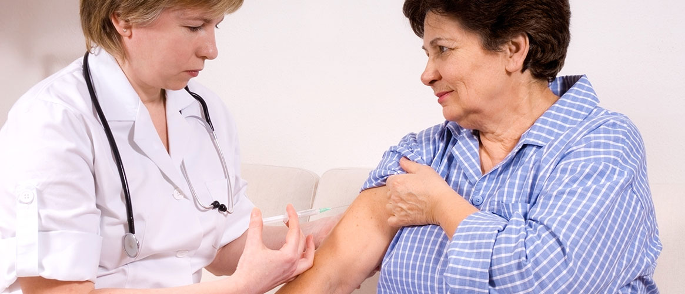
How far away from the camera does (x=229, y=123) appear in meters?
1.91

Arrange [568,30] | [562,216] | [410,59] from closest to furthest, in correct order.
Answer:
[562,216], [568,30], [410,59]

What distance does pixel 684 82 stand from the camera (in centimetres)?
186

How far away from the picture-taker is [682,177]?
6.25 ft

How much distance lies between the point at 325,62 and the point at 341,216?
831mm

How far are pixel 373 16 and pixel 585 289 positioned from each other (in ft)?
4.33

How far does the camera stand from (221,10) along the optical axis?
4.95 ft

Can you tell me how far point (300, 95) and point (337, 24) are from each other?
0.30 m

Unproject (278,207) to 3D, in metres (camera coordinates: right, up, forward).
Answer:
(-0.21, -0.20, 2.26)

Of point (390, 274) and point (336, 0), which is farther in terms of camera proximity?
point (336, 0)

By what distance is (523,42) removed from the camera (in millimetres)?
1473

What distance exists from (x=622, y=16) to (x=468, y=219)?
94 centimetres

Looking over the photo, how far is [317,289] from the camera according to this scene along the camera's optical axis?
1610 mm

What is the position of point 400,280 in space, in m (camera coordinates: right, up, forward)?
(0.13, -0.30, 1.54)

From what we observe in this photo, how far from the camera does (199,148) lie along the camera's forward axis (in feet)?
5.78

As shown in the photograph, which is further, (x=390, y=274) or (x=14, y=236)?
(x=390, y=274)

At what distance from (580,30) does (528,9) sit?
615 mm

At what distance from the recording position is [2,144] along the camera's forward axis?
4.55 ft

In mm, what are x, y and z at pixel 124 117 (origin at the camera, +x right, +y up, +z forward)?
(-507, 69, 1570)

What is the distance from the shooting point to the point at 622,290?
1.41 metres

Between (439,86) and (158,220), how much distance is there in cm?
72

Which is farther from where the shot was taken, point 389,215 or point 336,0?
point 336,0

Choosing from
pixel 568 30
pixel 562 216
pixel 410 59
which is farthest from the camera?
pixel 410 59
